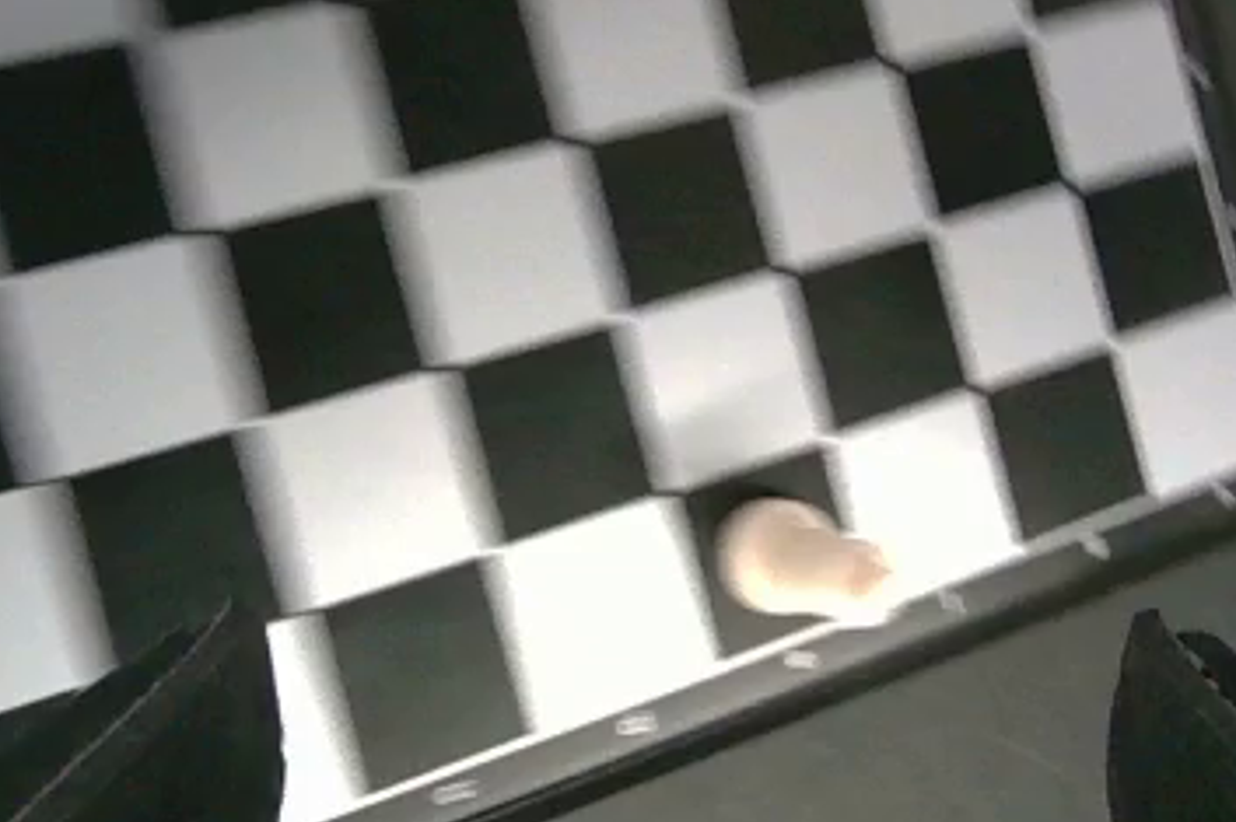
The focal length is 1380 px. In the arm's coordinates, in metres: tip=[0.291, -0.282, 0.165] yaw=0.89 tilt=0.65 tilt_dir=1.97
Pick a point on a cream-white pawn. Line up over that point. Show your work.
Cream-white pawn: at (782, 557)
Going straight down, the gripper lands at: (426, 518)
Error right in the image ≈ 0.056 m
Error up in the image ≈ -0.007 m
Image right, in the arm's axes = (cos(yaw), sin(yaw)) = (cos(0.89), sin(0.89)) = (0.629, 0.777)
Image up, in the arm's axes = (-sin(yaw), cos(yaw)) = (-0.777, 0.629)
Move = error right * image right + error up * image up = 0.056 * (0.629, 0.777) + (-0.007) * (-0.777, 0.629) = (0.041, 0.039) m
Goal = tip + move = (0.291, -0.282) + (0.041, 0.039) = (0.332, -0.243) m
Length of the move = sqrt(0.041^2 + 0.039^2) = 0.057 m
Already lined up (within 0.02 m)? 0.057 >= 0.02, so no
